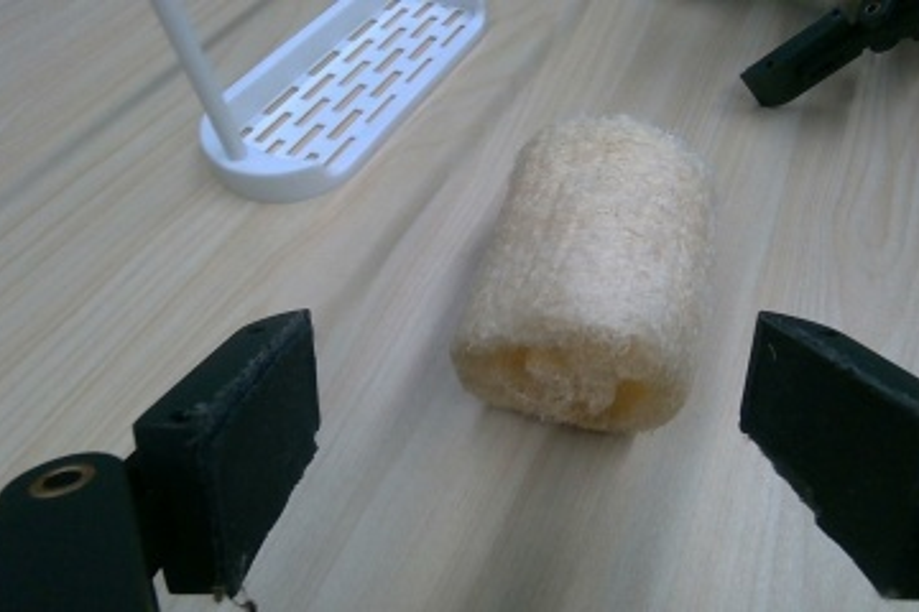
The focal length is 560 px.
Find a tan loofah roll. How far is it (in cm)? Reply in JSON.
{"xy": [575, 337], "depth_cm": 11.9}
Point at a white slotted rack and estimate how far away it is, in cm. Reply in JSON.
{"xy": [299, 121], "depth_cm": 24.5}
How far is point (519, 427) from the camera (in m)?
0.170
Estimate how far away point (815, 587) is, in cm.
14.5
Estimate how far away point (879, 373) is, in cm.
7.2
